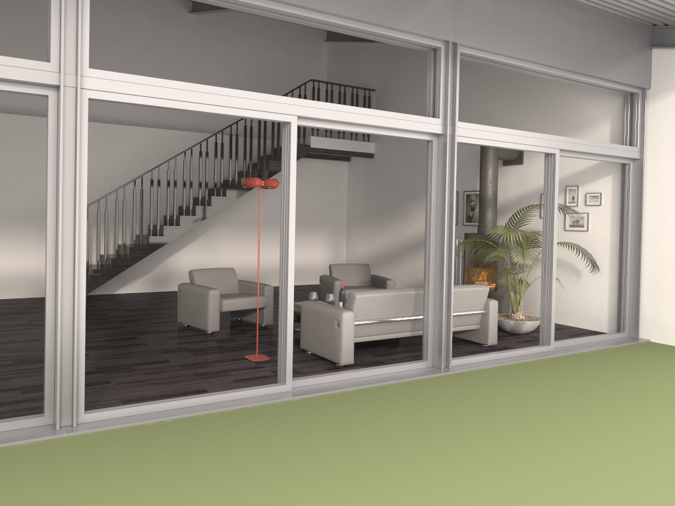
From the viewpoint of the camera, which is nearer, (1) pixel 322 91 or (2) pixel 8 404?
(2) pixel 8 404

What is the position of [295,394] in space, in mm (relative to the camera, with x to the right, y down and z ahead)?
(-329, 1290, 4596)

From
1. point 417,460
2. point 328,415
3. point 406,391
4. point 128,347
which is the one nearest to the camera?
point 417,460

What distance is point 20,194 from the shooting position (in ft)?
31.4

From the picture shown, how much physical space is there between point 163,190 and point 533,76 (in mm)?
6657

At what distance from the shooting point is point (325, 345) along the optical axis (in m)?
5.72

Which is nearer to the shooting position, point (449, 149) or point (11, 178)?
point (449, 149)

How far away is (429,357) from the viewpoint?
5.53 meters

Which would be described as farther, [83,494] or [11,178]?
[11,178]

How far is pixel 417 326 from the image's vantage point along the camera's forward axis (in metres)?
6.12

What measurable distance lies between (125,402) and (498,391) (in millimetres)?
2960

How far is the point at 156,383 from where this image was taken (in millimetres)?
4894

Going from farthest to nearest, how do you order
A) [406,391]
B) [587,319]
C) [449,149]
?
[587,319] > [449,149] > [406,391]

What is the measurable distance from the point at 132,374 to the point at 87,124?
2367 millimetres

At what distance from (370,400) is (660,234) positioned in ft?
15.0

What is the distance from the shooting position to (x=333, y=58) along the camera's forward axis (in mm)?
13455

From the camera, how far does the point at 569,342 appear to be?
6638mm

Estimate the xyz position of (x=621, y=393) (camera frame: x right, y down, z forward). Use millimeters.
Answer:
(2366, 1362, 4869)

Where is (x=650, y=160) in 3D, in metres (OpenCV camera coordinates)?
(3.82, -0.85, 7.12)

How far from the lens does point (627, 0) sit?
6.04 meters

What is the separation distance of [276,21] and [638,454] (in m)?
11.6

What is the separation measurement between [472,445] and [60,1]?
3837mm

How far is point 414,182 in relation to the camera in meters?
10.9
